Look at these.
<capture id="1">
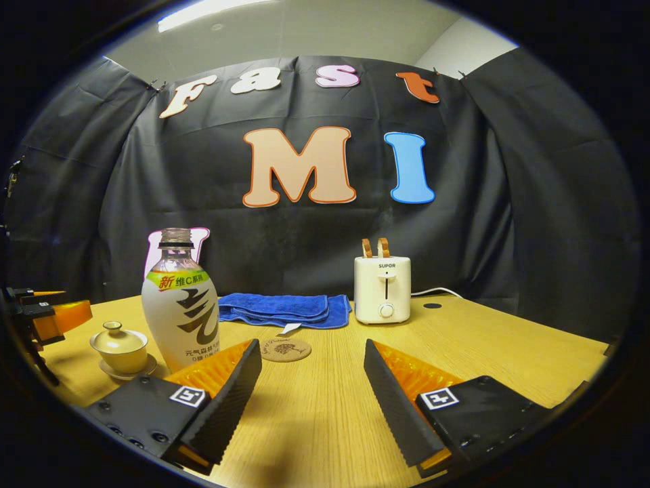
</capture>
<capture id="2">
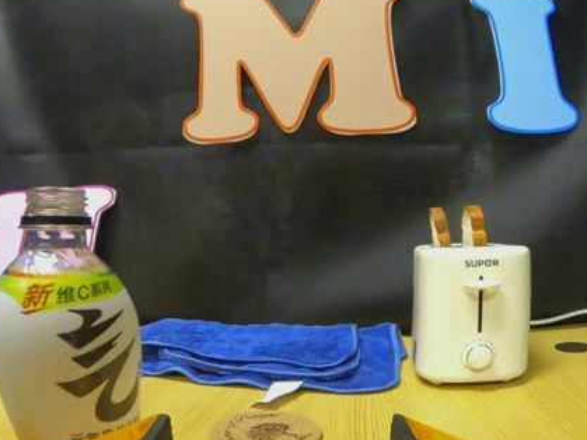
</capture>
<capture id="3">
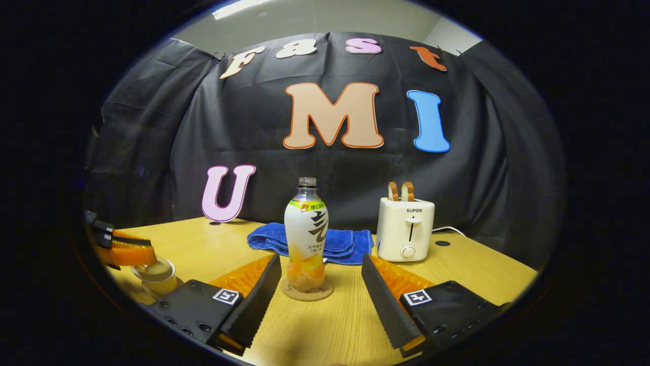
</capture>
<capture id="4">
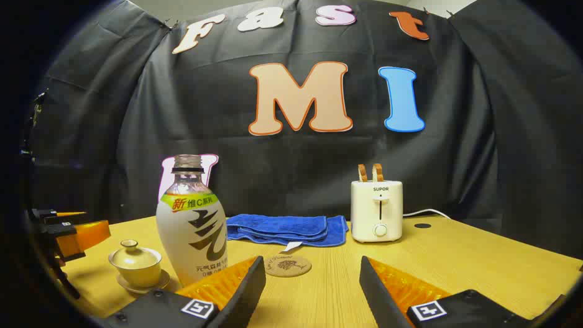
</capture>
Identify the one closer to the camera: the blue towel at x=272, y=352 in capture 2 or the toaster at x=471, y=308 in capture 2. The toaster.
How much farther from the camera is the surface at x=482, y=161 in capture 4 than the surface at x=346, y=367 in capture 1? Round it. 10 inches.
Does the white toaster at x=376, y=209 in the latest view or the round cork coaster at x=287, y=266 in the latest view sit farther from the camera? The white toaster.
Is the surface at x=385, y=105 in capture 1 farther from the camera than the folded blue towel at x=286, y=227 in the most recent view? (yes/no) Yes.
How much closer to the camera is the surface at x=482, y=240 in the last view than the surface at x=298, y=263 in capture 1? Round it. 18 inches.
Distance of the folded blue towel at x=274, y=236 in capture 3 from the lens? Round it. 16 inches.
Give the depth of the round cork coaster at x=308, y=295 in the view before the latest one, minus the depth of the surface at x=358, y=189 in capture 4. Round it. -9 inches.
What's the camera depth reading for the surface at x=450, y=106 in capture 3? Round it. 19 inches.
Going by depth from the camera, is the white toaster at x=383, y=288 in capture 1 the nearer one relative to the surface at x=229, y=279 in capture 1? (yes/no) Yes.
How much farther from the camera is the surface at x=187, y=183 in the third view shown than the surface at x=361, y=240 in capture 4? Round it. 9 inches.
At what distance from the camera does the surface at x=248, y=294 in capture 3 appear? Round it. 3 inches.
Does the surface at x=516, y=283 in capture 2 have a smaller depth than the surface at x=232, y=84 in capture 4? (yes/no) Yes.
